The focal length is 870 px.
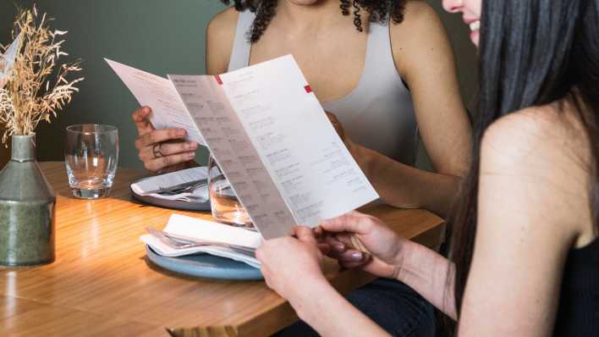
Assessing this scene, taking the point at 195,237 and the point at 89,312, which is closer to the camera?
the point at 89,312

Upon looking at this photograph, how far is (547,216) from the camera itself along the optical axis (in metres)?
1.01

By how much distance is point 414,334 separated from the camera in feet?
5.55

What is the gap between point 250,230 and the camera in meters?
1.46

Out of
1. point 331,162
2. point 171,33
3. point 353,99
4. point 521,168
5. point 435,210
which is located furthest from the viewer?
point 171,33

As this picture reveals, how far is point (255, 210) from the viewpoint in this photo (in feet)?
4.47

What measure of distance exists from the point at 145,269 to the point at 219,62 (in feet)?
3.90

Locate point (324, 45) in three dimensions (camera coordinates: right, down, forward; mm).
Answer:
(65, -320, 2250)

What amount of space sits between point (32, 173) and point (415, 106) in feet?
3.44

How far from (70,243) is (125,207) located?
10.3 inches

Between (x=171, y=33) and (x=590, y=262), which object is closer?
(x=590, y=262)

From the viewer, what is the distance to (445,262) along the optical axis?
1.45 meters

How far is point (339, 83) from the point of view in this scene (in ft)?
7.27

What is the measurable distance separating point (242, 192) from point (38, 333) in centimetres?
41

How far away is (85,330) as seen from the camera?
42.2 inches

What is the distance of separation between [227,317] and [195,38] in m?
2.51

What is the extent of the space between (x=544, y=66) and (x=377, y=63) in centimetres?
109

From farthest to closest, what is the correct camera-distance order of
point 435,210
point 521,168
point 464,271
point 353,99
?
1. point 353,99
2. point 435,210
3. point 464,271
4. point 521,168

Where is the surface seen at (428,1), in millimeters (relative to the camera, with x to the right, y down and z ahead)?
(509, -659, 3412)

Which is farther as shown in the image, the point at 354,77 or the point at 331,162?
the point at 354,77

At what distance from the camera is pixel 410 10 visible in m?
2.15

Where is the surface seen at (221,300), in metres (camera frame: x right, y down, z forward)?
(-0.11, 0.18, 1.21)

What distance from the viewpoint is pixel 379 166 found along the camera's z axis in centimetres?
180
